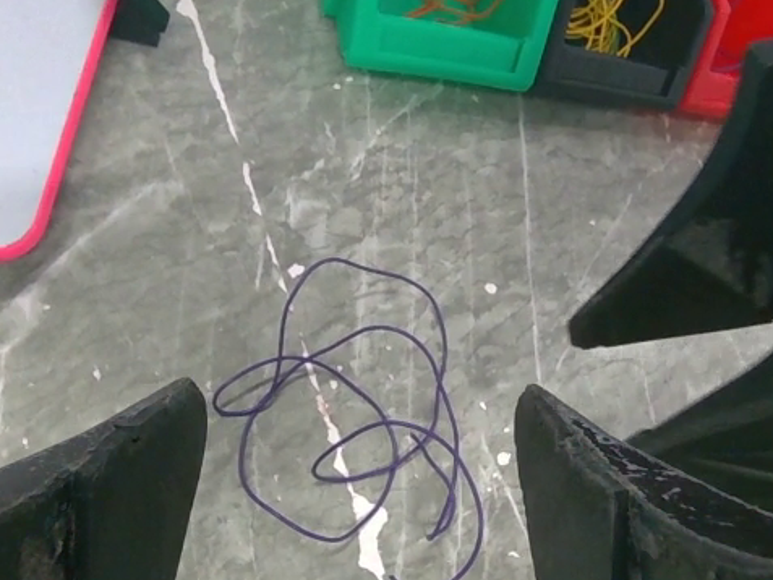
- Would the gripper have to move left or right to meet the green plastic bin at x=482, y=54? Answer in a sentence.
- It's right for the green plastic bin at x=482, y=54.
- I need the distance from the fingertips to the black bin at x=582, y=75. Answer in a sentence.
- The black bin at x=582, y=75 is 14.0 inches away.
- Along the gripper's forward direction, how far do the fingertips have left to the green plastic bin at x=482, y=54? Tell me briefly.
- Around 11.3 inches to go.
